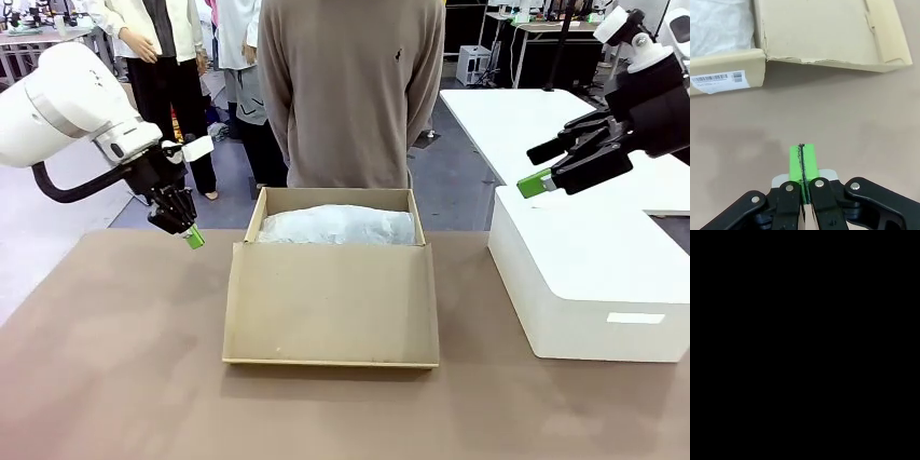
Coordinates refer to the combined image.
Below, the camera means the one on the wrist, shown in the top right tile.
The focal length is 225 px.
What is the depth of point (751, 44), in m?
0.215
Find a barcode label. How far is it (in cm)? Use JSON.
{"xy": [717, 80], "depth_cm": 19.8}
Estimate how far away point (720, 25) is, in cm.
19.9
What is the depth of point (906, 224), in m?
0.067
